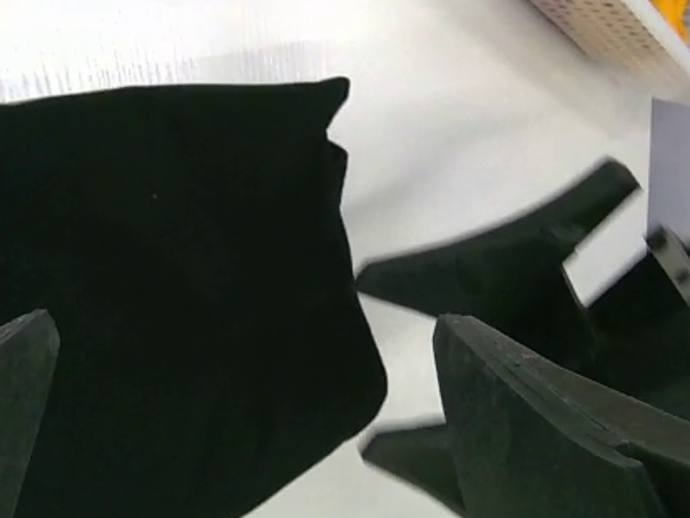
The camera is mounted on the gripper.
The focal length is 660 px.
1. How far does the camera sit from the spot at column 685, row 243? Roughly is fine. Spell it out.
twenty-seven centimetres
2. Q: distance between the spot at column 261, row 127 and the spot at column 121, row 498? Roughly is fine. Spell it out.
nineteen centimetres
3. What's the camera's distance to the spot at column 121, row 498? Roughly is fine. Spell it out.
thirty centimetres
4. The spot at column 284, row 187: less than 45 centimetres from camera? Return a boolean.
true
5. is the spot at column 269, row 37 behind the spot at column 380, row 198 depth-wise
Return a boolean.
false
6. Depth reading at the spot at column 102, row 371? Roughly is fine. Spell it out.
twenty-nine centimetres
7. Does the spot at column 261, row 127 sit beyond the 20 centimetres mark from the camera? Return a boolean.
true
8. Estimate the real-world distance between the spot at column 102, row 371 and the spot at column 284, row 187. Roughly is fine. Spell it out.
thirteen centimetres
